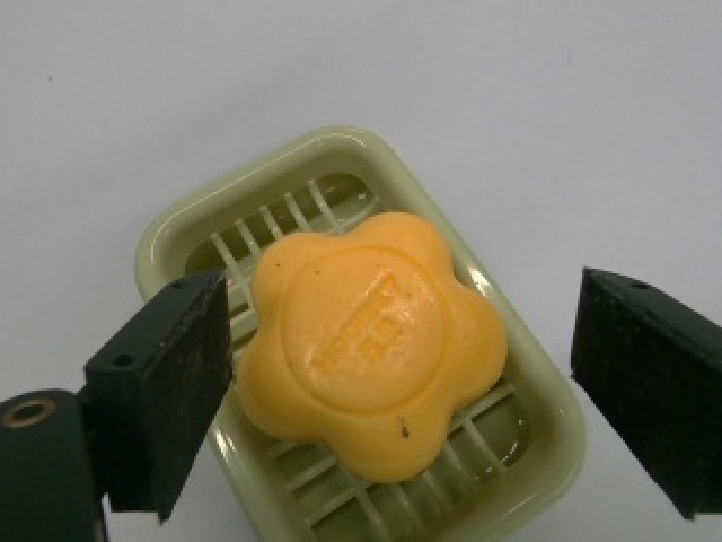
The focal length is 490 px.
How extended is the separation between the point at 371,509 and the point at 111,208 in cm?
13.8

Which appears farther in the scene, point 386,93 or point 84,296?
point 386,93

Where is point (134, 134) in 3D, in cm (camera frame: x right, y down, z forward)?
(-9.0, -5.4, 19.1)

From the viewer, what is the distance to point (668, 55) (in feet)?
0.653

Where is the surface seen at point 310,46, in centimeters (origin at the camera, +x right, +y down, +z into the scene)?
(-2.1, -9.4, 20.4)

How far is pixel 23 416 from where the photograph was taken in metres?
0.062

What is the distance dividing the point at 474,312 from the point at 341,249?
34 millimetres

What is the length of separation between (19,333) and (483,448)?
0.511 ft

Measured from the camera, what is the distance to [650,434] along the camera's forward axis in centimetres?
7.7

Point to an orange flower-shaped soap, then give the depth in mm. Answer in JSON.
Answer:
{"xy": [375, 339], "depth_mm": 108}

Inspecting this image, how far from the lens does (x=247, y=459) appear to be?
0.121 metres

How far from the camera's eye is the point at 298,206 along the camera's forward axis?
16.0 centimetres

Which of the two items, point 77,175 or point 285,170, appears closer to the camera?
point 285,170

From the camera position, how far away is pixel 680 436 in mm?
71

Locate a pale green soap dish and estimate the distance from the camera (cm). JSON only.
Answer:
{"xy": [535, 391], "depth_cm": 12.7}

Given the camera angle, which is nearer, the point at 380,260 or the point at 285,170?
the point at 380,260

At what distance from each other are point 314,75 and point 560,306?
0.130m

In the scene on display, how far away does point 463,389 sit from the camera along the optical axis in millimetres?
110

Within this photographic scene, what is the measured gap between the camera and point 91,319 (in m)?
0.165
